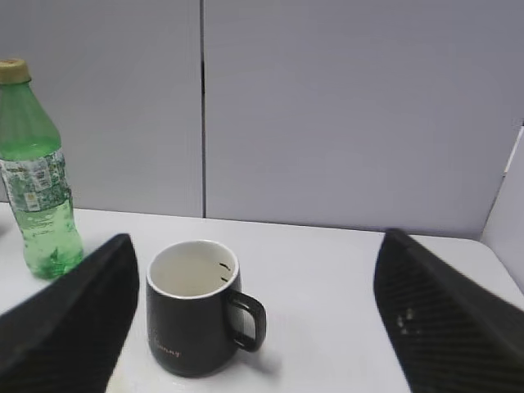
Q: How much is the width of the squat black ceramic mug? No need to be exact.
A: roughly 9 centimeters
